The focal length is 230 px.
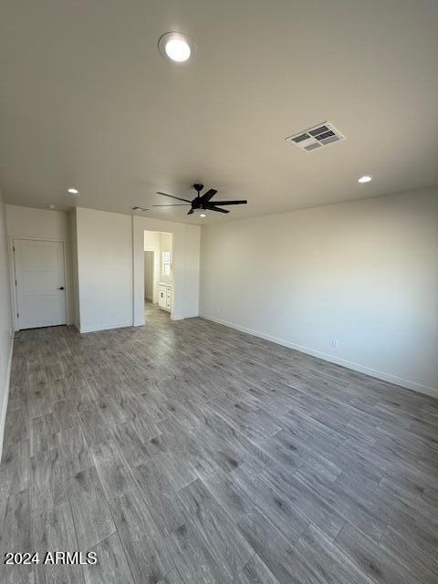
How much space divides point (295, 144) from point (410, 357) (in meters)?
3.26

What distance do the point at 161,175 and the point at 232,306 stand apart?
150 inches

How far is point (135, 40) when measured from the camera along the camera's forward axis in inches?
46.4

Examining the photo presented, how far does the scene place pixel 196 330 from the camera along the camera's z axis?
5.83m

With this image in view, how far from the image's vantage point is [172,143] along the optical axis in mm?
2180

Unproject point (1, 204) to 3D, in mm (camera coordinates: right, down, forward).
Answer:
(-3543, -1419, 3820)

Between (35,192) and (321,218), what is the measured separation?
4873mm

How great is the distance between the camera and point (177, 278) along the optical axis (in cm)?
664

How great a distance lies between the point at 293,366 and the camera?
3.96m

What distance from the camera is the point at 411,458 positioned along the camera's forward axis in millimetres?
2145

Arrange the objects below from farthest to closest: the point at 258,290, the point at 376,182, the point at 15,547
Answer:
the point at 258,290, the point at 376,182, the point at 15,547

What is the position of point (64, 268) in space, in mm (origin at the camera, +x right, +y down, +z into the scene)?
(-3764, -566, 5711)

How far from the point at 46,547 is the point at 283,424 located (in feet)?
6.73

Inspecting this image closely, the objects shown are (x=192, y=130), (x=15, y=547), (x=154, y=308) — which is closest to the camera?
(x=15, y=547)

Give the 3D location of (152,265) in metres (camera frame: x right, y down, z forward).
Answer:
(-2.54, -1.03, 8.99)

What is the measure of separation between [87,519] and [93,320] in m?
4.47

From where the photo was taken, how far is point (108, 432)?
2314 millimetres

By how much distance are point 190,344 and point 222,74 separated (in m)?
4.25

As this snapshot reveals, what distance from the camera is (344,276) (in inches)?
156

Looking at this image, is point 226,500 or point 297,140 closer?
point 226,500

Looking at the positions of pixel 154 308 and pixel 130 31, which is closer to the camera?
pixel 130 31

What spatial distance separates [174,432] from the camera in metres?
2.33

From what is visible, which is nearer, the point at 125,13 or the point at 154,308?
the point at 125,13
